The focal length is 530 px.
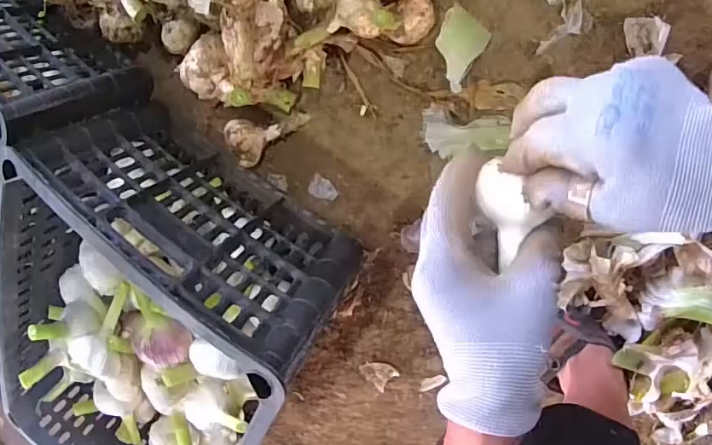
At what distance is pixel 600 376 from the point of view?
0.424 m

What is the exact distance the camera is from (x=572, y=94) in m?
0.224

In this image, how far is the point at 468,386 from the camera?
27.0cm

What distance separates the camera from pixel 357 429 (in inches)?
25.76

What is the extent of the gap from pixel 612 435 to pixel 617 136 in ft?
0.818

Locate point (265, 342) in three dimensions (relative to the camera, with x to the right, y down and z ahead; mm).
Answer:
(-67, 87, 371)

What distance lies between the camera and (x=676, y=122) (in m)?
0.191

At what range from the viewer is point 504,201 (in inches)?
10.91

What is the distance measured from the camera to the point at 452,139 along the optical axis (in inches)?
18.11

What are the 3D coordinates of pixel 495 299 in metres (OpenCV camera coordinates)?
(0.069, 0.040, 0.258)

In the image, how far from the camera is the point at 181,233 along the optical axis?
416 mm

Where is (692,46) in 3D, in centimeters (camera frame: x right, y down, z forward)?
(29.6, -15.0, 37.7)

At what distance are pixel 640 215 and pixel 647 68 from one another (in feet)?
0.225

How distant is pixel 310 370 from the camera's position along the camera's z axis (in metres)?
0.625
